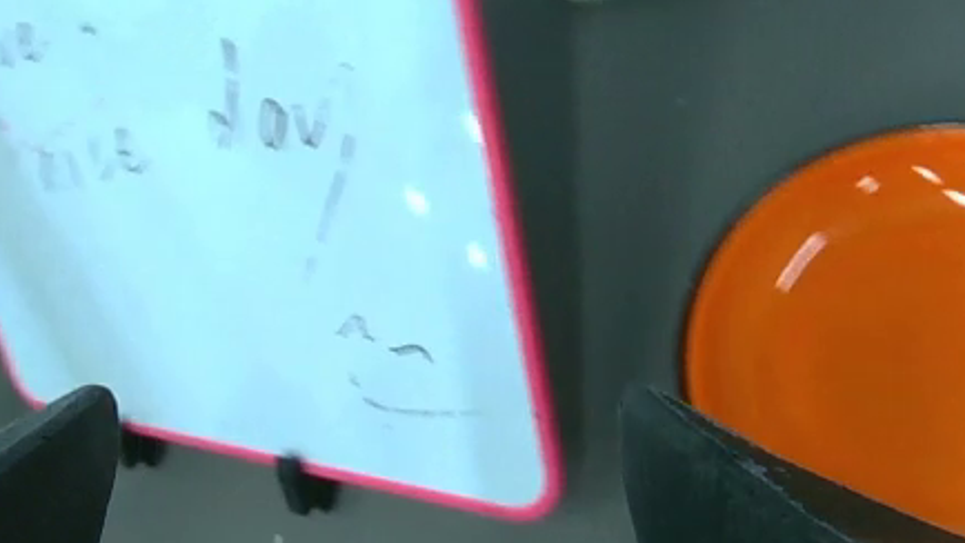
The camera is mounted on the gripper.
- If I flick the orange plate at (894, 319) sideways toward whichever left-or-right border of the image is farthest, does it go right or left?
= left
- If a hook dragged the orange plate at (894, 319) horizontally until it lined up with the picture's centre, would it move right or left?
= left
